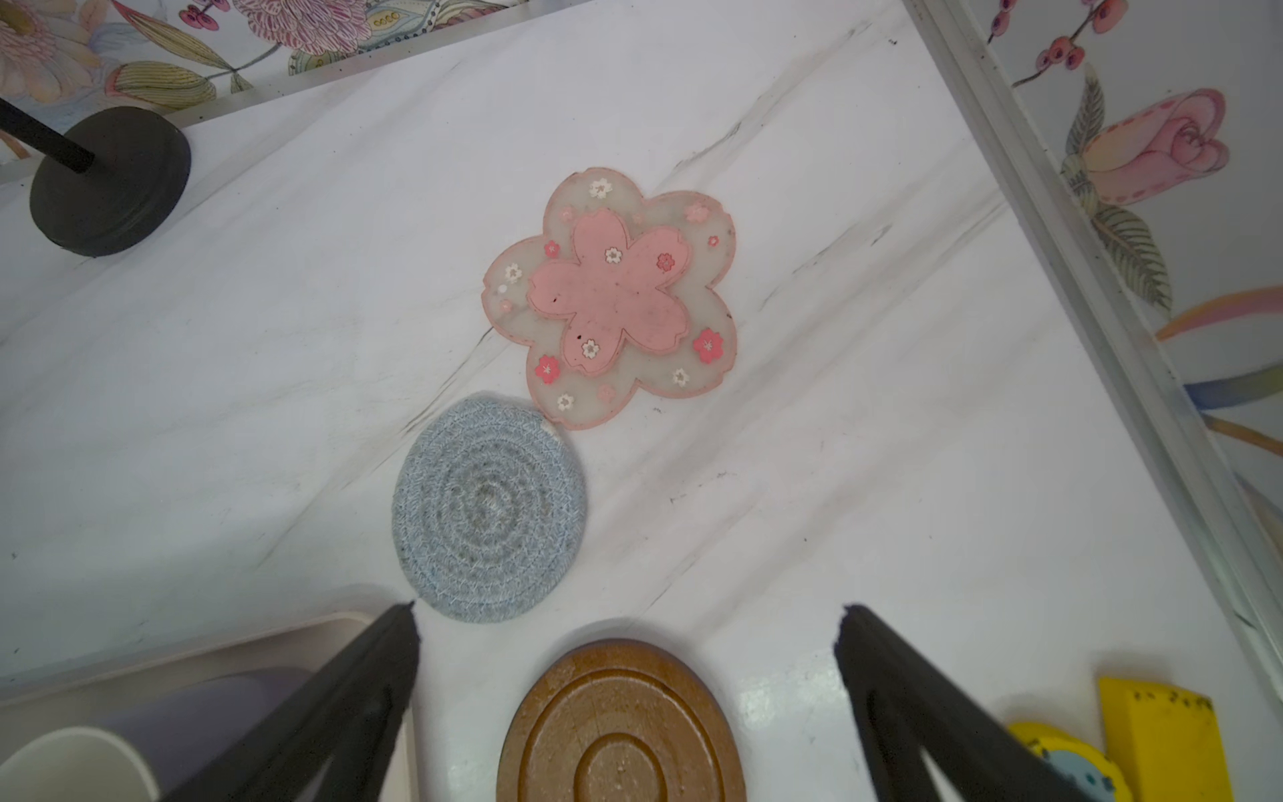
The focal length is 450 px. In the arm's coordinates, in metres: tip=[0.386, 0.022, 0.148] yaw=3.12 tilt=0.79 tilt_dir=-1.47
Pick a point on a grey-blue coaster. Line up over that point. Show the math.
Grey-blue coaster: pixel (488, 502)
Where the gripper would land: (655, 576)
Error right in the image ≈ -0.088 m
Error up in the image ≈ 0.035 m
Image right, in the arm's axes = (cos(yaw), sin(yaw)) = (cos(3.12), sin(3.12)) = (-1.000, 0.022)
Image up, in the arm's axes = (-sin(yaw), cos(yaw)) = (-0.022, -1.000)
Move = error right × image right + error up × image up = -0.088 × (-1.000, 0.022) + 0.035 × (-0.022, -1.000) = (0.087, -0.037) m
Goal = tip + move = (0.386, 0.022) + (0.087, -0.037) = (0.473, -0.015) m
Distance to move = √(0.087² + (-0.037)²) = 0.095 m
Lined up already (within 0.02 m)? 0.095 ≥ 0.02, so no
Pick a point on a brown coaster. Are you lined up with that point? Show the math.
Brown coaster: pixel (617, 733)
Where the gripper would land: (655, 576)
Error right in the image ≈ -0.019 m
Error up in the image ≈ -0.060 m
Image right, in the arm's axes = (cos(yaw), sin(yaw)) = (cos(3.12), sin(3.12)) = (-1.000, 0.022)
Image up, in the arm's axes = (-sin(yaw), cos(yaw)) = (-0.022, -1.000)
Move = error right × image right + error up × image up = -0.019 × (-1.000, 0.022) + (-0.060) × (-0.022, -1.000) = (0.020, 0.060) m
Goal = tip + move = (0.386, 0.022) + (0.020, 0.060) = (0.406, 0.082) m
Distance to move = √(0.020² + 0.060²) = 0.063 m
Lined up (within 0.02 m)? 0.063 ≥ 0.02, so no
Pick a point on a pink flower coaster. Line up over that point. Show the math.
Pink flower coaster: pixel (599, 291)
Where the gripper would land: (655, 576)
Error right in the image ≈ -0.028 m
Error up in the image ≈ 0.147 m
Image right, in the arm's axes = (cos(yaw), sin(yaw)) = (cos(3.12), sin(3.12)) = (-1.000, 0.022)
Image up, in the arm's axes = (-sin(yaw), cos(yaw)) = (-0.022, -1.000)
Move = error right × image right + error up × image up = -0.028 × (-1.000, 0.022) + 0.147 × (-0.022, -1.000) = (0.025, -0.148) m
Goal = tip + move = (0.386, 0.022) + (0.025, -0.148) = (0.411, -0.126) m
Distance to move = √(0.025² + (-0.148)²) = 0.150 m
Lined up already (within 0.02 m)? 0.150 ≥ 0.02, so no
